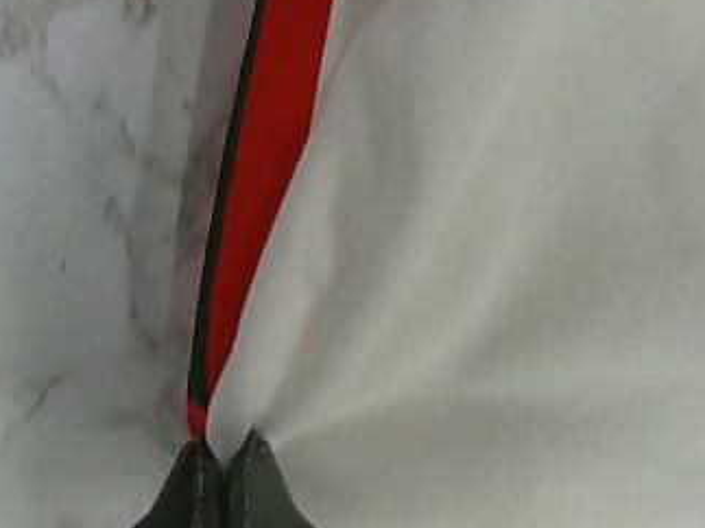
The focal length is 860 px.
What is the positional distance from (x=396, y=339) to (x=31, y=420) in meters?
0.063

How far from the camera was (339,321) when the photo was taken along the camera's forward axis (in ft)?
0.474

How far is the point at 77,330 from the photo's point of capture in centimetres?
13.5

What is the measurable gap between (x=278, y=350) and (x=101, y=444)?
3.5cm

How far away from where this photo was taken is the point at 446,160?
5.58 inches

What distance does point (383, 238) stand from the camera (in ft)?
0.467

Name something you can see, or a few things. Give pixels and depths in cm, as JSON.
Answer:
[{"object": "red strip", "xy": [291, 114], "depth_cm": 13.3}, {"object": "cream cloth", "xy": [572, 223], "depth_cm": 15.4}]

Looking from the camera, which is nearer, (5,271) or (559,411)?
(5,271)

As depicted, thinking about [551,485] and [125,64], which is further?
[551,485]

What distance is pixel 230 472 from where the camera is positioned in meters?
0.127

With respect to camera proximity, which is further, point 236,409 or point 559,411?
point 559,411

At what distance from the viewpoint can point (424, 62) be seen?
0.138 m

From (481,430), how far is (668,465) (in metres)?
0.042

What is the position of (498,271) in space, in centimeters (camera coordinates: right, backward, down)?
(2.5, -15.2, 0.2)

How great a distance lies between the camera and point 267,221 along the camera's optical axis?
137 millimetres

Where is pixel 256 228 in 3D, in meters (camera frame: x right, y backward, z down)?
(-0.015, -0.136, -0.006)

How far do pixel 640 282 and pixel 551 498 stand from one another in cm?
4.4

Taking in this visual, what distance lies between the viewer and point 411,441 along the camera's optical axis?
0.515ft
